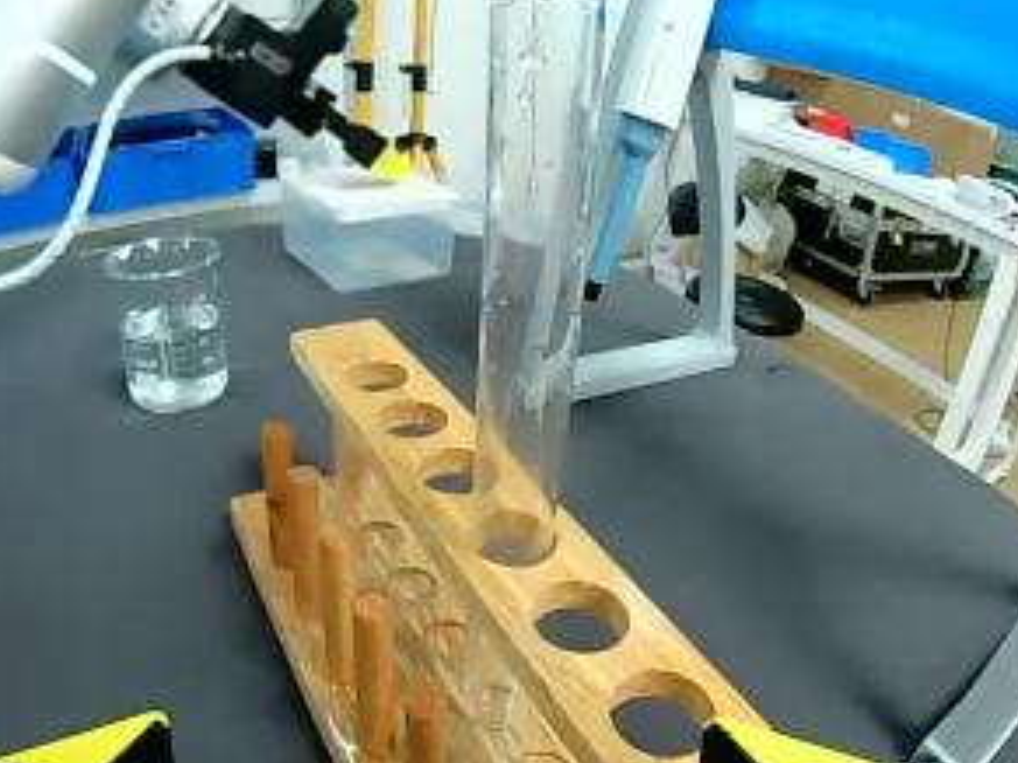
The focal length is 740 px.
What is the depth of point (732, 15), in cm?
26.5
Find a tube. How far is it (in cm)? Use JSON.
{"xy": [547, 36], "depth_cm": 10.5}
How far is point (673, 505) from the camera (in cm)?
33.2
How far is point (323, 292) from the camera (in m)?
0.53
